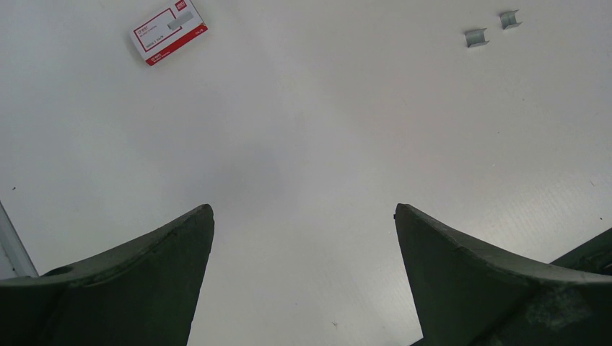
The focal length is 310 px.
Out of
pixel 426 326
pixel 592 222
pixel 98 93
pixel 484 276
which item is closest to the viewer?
pixel 484 276

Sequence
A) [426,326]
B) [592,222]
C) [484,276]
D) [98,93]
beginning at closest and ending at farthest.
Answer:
[484,276] < [426,326] < [592,222] < [98,93]

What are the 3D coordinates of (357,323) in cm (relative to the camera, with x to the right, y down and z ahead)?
(4.5, 13.5, 28.4)

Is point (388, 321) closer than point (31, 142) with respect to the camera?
Yes

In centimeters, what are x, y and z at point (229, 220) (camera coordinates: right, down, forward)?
(-7.5, 4.3, 29.8)

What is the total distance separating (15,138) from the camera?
319 millimetres

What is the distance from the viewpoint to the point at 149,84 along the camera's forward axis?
1.020 feet

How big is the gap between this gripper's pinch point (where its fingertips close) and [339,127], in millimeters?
161

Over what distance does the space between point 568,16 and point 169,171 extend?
0.401 metres

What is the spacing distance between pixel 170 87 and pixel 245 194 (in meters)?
0.132

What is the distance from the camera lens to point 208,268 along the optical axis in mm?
297

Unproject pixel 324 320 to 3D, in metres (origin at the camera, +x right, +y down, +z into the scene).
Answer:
(0.015, 0.134, 0.286)

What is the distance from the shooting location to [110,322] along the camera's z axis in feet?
0.235

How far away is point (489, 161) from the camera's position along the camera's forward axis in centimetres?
28.2

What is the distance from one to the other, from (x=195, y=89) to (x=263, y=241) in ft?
0.535

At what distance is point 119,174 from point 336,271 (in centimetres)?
23.4

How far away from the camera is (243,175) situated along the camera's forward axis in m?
0.299

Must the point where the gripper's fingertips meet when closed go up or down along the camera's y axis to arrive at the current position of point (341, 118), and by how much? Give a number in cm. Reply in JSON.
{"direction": "up", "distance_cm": 7.1}

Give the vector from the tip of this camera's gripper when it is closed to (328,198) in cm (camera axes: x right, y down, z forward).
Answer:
(2.0, 0.4, 14.3)

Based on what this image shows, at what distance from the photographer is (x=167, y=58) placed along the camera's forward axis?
310mm

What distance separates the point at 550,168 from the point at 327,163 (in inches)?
7.93

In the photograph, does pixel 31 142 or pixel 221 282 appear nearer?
pixel 221 282

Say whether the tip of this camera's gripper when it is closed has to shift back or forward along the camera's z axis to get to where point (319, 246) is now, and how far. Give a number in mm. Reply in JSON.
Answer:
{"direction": "forward", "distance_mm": 141}

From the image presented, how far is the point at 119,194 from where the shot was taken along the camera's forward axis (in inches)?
12.13

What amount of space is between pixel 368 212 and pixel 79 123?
304mm

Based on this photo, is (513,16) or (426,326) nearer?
(426,326)

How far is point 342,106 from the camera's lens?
0.295 meters
